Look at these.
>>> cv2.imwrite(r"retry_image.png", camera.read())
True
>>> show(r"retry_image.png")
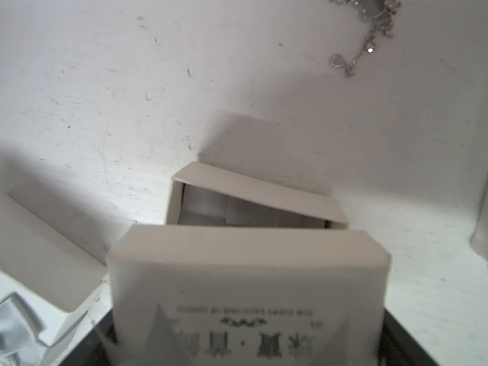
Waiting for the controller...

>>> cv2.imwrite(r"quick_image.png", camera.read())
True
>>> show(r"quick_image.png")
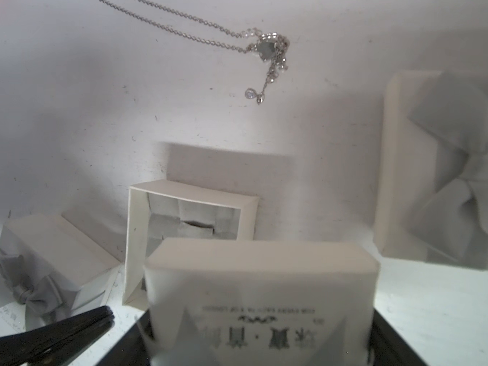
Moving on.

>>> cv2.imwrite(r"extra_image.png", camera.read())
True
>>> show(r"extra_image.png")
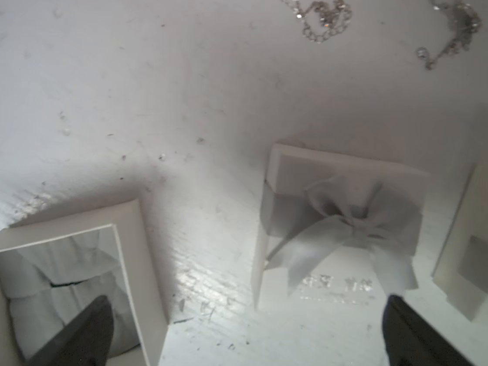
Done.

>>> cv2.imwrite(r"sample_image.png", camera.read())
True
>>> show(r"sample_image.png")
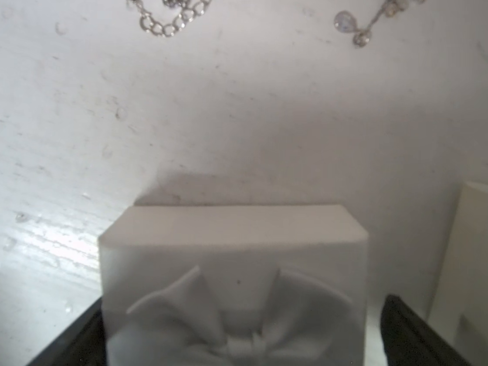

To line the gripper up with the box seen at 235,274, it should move 4 mm left and 23 mm up.
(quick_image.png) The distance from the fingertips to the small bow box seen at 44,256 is 159 mm.
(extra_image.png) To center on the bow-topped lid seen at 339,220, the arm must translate right.
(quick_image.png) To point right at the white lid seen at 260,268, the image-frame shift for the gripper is up.
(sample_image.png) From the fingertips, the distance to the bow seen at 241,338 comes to 17 mm.
